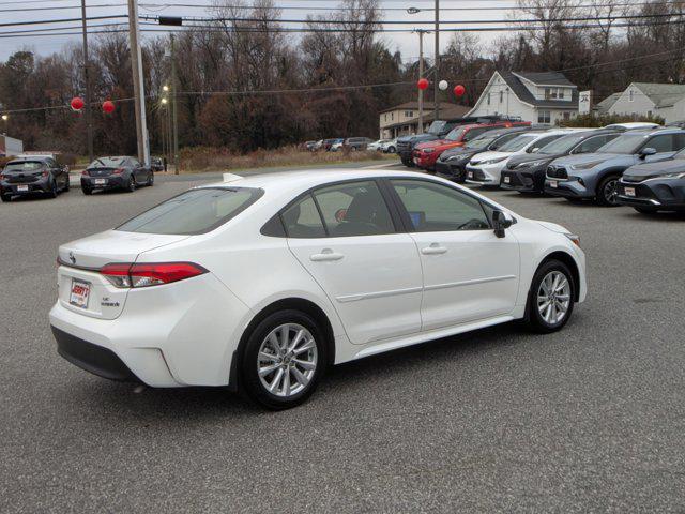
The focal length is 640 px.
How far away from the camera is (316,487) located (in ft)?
10.5

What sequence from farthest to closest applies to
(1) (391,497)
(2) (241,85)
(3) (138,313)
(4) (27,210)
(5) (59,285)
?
1. (2) (241,85)
2. (4) (27,210)
3. (5) (59,285)
4. (3) (138,313)
5. (1) (391,497)

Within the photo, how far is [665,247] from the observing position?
9.81 metres

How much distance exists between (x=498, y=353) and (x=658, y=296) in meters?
2.79

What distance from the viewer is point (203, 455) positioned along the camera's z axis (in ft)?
11.8

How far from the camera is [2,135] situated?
230ft

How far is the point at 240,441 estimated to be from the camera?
375cm

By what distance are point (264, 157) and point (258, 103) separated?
29343 millimetres

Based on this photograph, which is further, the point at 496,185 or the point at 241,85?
the point at 241,85

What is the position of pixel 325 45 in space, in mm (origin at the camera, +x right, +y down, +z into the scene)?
(-2062, -26275, 79062)

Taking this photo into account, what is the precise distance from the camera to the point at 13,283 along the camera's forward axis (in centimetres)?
864

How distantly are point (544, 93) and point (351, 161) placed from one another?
36279 millimetres

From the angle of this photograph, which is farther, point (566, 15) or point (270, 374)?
point (566, 15)

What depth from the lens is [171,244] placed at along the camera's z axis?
3.89m

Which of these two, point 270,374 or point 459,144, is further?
point 459,144

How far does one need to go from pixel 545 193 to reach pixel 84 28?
25665mm

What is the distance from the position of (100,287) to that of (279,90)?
68.4 m

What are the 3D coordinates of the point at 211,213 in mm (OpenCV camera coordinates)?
(-892, -295, 4328)

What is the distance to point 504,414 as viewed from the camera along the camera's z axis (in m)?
4.01

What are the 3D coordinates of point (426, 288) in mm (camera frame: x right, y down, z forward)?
(628, 236, 4754)

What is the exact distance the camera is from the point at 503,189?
18953mm

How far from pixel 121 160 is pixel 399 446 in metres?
22.7

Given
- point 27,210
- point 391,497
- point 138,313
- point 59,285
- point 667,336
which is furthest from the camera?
point 27,210
